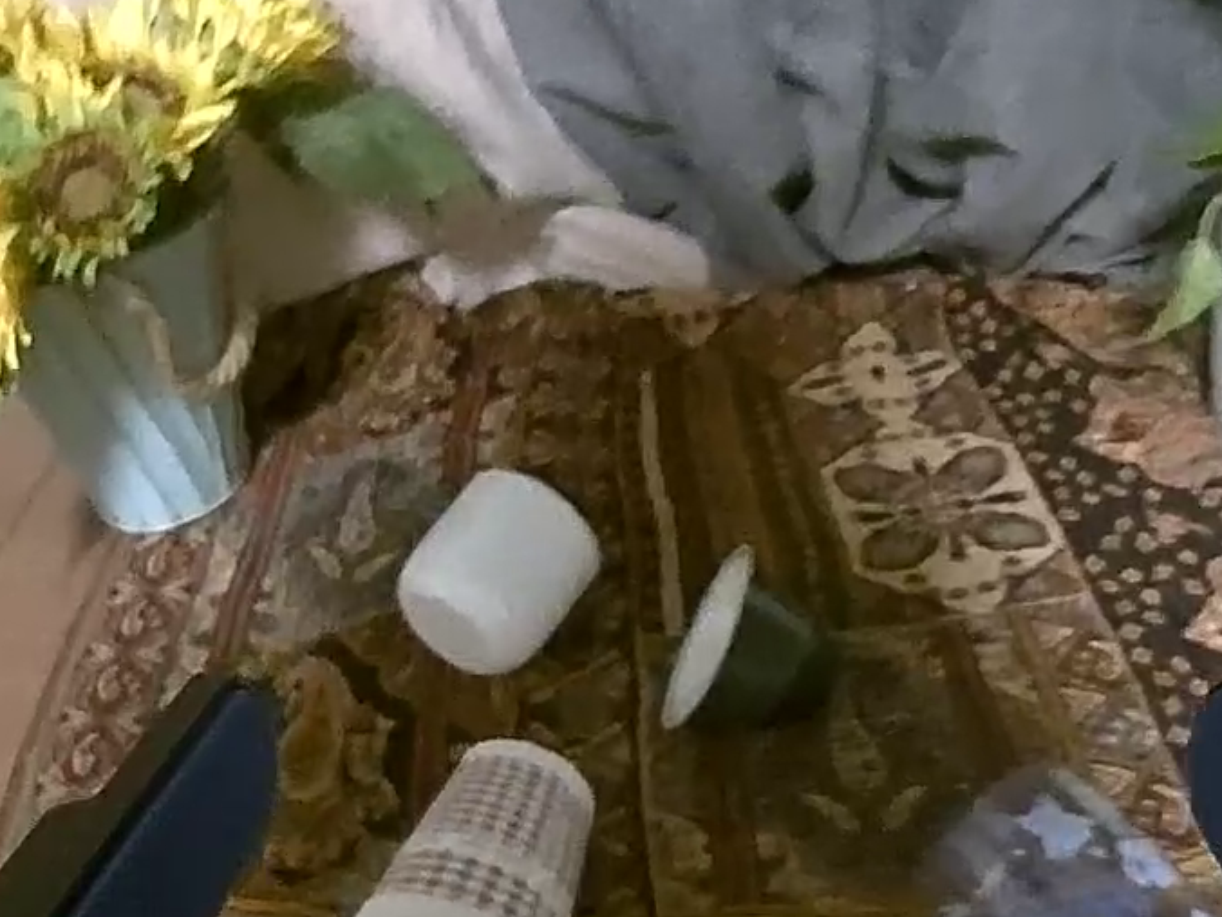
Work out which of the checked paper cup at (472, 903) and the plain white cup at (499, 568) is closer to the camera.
The nearer one is the checked paper cup.
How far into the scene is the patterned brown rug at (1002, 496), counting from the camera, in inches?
The patterned brown rug at (1002, 496) sits about 21.0 inches away.
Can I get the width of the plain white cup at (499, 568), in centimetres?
That'd be about 8.5 centimetres.
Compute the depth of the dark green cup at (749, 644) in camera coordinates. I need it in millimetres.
I'd say 387 millimetres.
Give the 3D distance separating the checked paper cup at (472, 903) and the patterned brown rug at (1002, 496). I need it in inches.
About 13.1 inches, straight-line.
